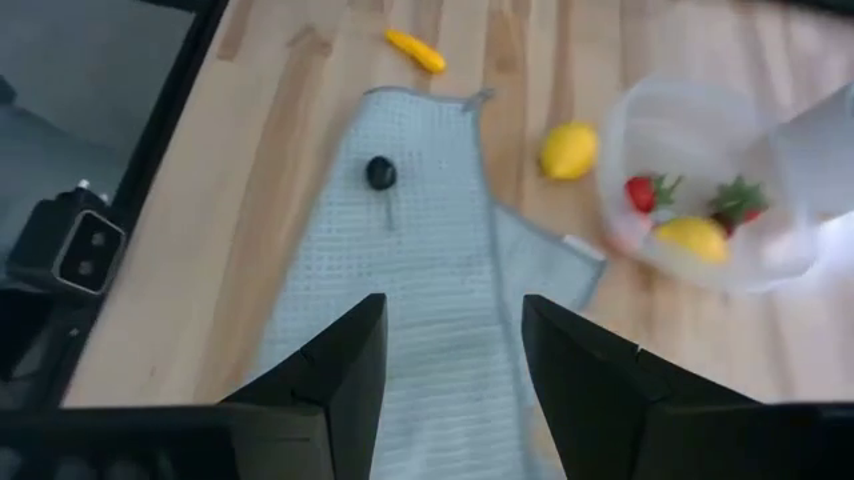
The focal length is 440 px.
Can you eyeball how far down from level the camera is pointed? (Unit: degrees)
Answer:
67 degrees
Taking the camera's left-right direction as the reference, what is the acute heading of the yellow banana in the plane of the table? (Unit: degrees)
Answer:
37 degrees
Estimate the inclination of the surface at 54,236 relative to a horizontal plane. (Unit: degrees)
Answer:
5 degrees
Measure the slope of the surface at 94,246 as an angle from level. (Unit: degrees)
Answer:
86 degrees
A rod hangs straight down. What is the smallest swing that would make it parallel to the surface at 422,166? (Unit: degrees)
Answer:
87 degrees
